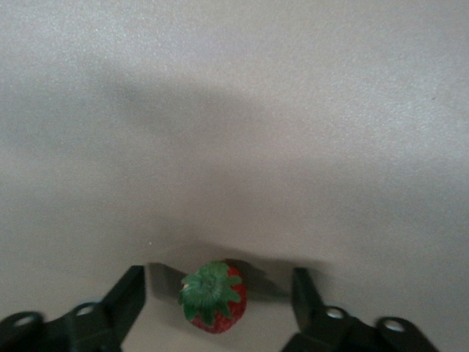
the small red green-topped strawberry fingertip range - 3.8 cm
